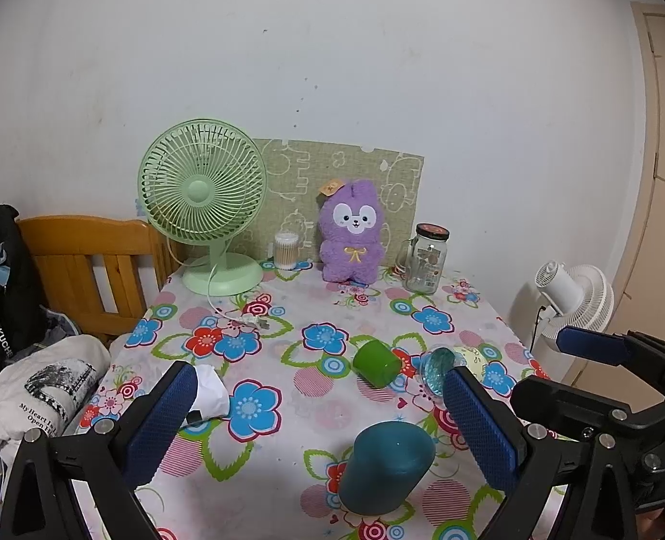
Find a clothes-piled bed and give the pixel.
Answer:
(26, 328)

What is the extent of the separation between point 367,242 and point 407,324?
19.0 cm

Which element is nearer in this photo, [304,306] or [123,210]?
[304,306]

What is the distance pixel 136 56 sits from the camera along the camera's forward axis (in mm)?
434

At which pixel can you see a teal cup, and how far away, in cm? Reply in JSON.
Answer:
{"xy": [386, 465], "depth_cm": 17.1}

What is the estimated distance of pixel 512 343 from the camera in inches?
19.10

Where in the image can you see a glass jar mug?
(427, 258)

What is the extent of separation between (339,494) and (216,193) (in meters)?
0.43

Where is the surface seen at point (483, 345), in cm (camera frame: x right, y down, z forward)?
(27.5, 13.5, 47.4)

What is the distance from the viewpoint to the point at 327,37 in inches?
19.47

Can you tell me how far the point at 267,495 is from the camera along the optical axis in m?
0.22

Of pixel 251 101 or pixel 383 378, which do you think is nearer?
pixel 383 378

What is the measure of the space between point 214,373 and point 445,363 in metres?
0.30

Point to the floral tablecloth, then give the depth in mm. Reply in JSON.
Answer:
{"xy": [267, 511], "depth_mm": 206}

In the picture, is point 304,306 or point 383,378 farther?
point 304,306

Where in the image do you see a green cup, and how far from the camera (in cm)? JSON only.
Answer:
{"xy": [377, 365], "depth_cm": 35.8}

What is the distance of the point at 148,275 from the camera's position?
0.67 metres

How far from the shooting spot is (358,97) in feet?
1.85

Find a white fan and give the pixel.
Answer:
[576,299]

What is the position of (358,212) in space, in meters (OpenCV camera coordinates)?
(0.054, -0.120, 0.610)

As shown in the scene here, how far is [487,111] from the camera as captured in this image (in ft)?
1.95

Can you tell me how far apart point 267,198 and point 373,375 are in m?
0.46

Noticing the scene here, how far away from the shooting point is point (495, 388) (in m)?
0.38
